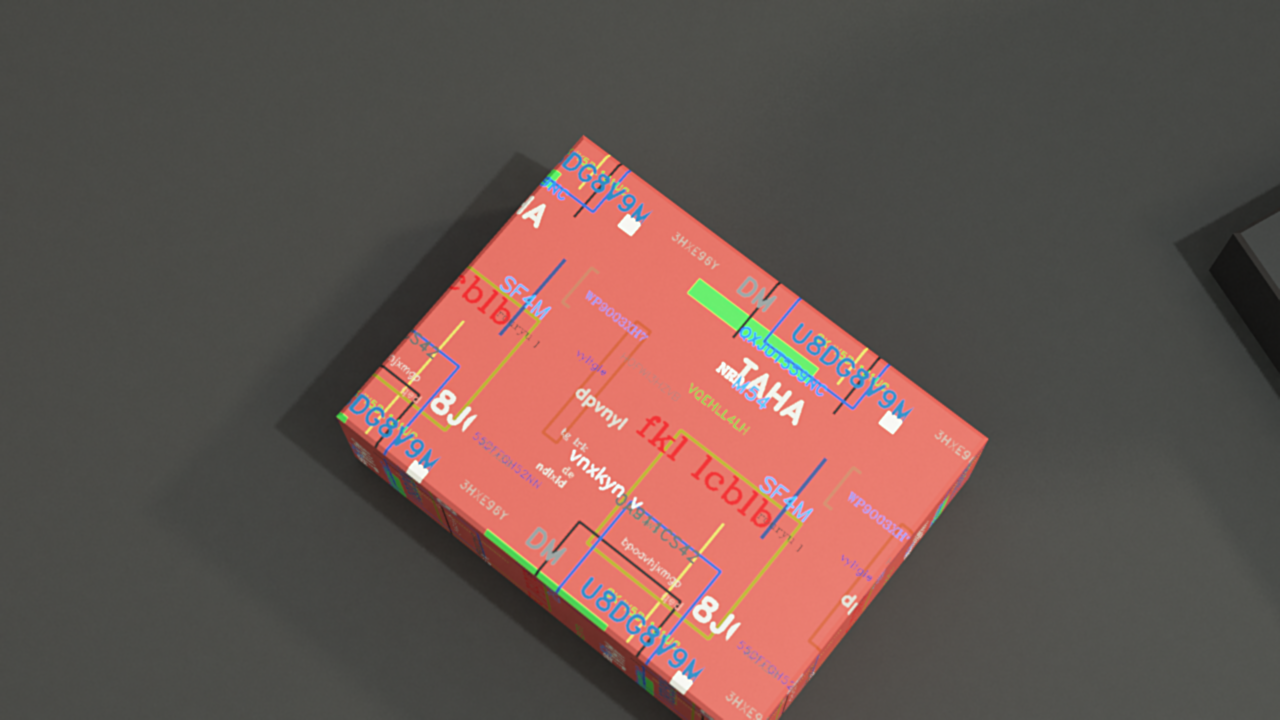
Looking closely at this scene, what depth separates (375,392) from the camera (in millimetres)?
399

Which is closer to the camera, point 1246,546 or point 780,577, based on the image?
point 780,577

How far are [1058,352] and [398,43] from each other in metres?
0.137

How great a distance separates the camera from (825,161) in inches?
17.37

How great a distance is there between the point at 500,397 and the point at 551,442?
0.039ft

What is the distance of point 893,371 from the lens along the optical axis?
1.312ft

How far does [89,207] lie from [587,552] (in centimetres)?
12.2

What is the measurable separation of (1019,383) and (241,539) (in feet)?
0.468

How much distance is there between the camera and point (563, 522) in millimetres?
392

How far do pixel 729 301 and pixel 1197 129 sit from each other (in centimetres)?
10.3

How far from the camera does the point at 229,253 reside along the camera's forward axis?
0.437 meters

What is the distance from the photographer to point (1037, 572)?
0.418 meters

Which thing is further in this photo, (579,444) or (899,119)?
(899,119)

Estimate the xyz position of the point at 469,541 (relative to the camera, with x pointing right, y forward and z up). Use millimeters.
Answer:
(-30, 412, -32)

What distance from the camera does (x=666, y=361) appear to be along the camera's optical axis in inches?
15.77

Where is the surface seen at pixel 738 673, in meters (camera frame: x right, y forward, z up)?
(0.016, 0.385, -0.051)

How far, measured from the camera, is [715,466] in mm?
395

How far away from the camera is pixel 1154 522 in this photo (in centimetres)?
42.0

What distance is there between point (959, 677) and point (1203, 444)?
6.2 centimetres

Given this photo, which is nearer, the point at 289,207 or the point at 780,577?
the point at 780,577

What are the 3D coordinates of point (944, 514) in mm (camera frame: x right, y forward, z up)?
(54, 421, -27)
